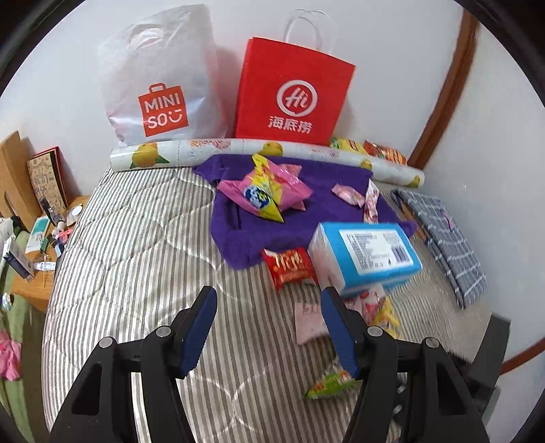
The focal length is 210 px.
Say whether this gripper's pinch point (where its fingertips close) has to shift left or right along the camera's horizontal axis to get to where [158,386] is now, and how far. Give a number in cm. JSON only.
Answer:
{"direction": "left", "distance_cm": 3.4}

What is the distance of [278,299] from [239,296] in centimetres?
4.5

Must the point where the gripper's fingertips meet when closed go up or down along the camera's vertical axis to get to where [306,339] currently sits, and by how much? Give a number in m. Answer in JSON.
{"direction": "down", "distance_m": 0.075}

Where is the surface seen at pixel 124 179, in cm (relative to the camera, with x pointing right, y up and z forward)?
(-28.0, 11.2, 32.6)

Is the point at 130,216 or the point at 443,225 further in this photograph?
the point at 443,225

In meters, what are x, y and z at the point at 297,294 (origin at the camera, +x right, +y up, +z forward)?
(0.035, -0.071, 0.249)

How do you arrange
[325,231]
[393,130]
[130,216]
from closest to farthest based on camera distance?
[325,231] < [130,216] < [393,130]

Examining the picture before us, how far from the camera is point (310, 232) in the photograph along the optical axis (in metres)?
0.276

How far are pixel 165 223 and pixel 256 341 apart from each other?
0.208 meters

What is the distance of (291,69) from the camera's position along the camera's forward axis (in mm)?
306

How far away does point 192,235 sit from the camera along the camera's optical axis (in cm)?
27.9

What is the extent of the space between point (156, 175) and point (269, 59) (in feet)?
1.018

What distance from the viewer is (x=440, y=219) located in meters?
0.434

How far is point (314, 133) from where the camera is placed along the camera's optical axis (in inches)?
17.00

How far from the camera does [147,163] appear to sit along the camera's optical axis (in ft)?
1.098

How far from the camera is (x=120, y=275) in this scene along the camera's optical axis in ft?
0.694

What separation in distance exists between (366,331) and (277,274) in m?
0.167

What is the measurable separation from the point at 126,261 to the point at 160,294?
7.1 centimetres

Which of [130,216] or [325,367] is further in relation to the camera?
[130,216]

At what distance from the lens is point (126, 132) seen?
12.02 inches

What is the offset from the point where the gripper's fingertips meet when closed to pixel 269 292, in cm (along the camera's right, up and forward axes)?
(0.1, -3.1, 11.5)

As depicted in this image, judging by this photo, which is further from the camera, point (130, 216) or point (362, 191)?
point (362, 191)

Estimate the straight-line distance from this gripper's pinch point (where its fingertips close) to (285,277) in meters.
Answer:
0.109

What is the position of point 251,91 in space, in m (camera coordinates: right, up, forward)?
(-0.033, 0.284, 0.338)

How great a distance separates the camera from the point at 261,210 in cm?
28.8

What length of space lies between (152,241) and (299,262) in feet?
0.656

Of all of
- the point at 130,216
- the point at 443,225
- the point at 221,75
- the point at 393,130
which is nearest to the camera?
the point at 130,216
